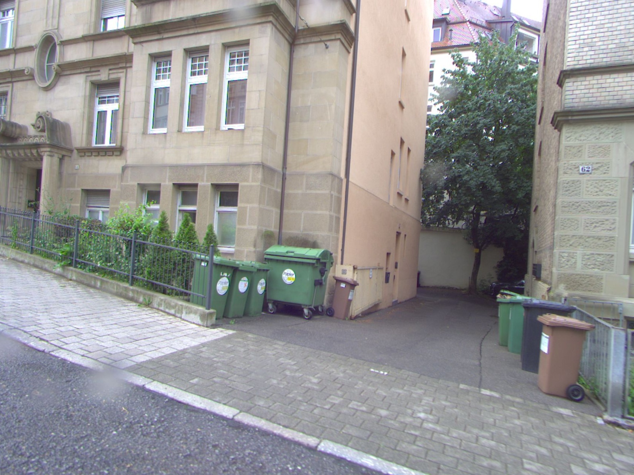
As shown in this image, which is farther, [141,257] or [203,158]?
[203,158]

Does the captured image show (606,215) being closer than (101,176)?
Yes

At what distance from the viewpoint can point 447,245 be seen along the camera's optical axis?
87.1 ft

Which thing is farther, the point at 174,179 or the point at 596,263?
the point at 174,179

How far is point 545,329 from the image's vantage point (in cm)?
482

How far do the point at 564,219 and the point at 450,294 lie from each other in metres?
15.7

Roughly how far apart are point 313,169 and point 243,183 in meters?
1.66

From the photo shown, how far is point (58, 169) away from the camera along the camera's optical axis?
12.3 metres

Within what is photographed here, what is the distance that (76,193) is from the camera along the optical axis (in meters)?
12.4

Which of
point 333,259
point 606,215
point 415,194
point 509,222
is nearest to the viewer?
point 606,215

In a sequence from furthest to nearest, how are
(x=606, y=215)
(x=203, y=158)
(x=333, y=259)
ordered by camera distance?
(x=203, y=158) > (x=333, y=259) > (x=606, y=215)

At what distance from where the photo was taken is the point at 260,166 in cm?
867

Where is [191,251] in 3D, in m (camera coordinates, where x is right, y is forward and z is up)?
(-2.05, 6.53, -0.23)

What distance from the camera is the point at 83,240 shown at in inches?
353

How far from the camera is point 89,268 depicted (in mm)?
8570

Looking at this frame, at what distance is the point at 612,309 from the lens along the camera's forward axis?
6671 mm

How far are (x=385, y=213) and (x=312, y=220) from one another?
498 cm

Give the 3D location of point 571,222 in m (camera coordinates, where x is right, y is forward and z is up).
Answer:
(4.76, 7.06, 0.27)

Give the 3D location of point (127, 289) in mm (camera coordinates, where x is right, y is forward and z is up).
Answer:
(-3437, 7301, -923)

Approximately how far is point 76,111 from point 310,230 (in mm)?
8800

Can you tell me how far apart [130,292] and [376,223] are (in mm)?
7571

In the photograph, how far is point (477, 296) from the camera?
868 inches

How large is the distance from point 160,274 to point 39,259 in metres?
4.30
